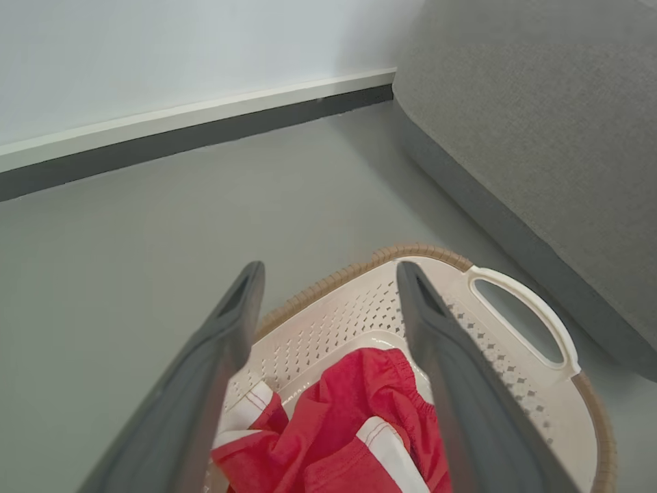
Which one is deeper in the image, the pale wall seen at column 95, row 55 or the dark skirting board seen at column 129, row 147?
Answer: The dark skirting board
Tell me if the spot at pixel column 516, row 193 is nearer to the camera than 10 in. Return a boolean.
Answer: False
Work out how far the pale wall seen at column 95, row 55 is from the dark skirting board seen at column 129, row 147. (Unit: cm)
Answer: About 11.9 cm
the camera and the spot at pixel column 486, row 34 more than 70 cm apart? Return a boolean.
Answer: False
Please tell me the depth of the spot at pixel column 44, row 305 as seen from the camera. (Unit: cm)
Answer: About 33.5 cm
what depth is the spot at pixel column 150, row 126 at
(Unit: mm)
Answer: About 424 mm
